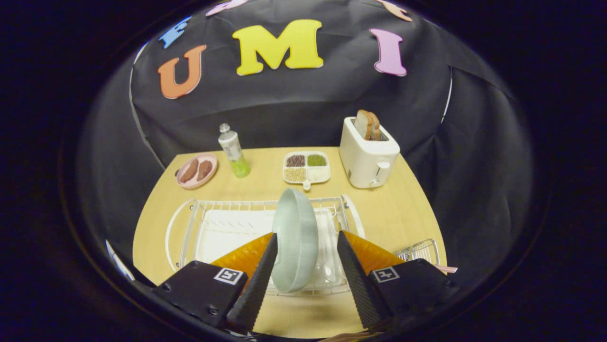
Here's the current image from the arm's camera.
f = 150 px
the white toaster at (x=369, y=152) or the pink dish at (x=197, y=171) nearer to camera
Of the white toaster at (x=369, y=152) and the pink dish at (x=197, y=171), nearest the camera position is the white toaster.
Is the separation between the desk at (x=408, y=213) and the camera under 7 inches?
No
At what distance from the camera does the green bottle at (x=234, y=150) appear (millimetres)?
The green bottle at (x=234, y=150) has a depth from the camera of 410 millimetres.
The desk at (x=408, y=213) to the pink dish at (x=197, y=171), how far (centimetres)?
A straight line from the desk at (x=408, y=213) to the pink dish at (x=197, y=171) would be 77 centimetres long.
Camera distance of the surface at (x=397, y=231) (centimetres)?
The camera is separated from the surface at (x=397, y=231) by 34 centimetres.
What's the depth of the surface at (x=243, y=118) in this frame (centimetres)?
Seen from the camera, the surface at (x=243, y=118) lies at a depth of 57 centimetres.
